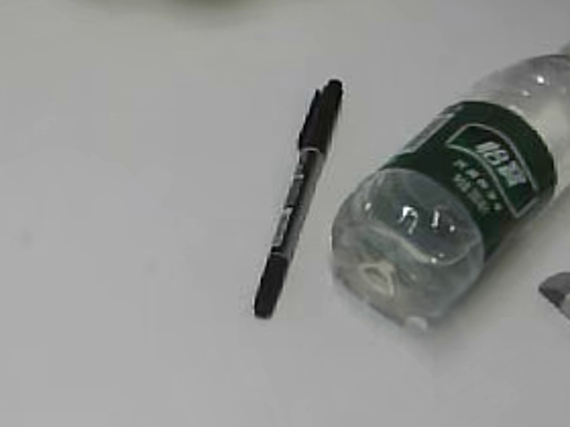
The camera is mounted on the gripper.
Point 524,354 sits 41.4 cm from the camera.
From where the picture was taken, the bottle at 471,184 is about 39.5 cm away.
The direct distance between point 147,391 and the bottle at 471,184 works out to 14.8 cm.
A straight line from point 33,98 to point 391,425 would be 23.2 cm long.
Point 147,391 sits 38.3 cm from the camera.
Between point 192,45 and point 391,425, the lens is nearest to point 391,425.
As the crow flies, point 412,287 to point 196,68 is 17.4 cm.
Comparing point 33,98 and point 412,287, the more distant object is point 33,98.
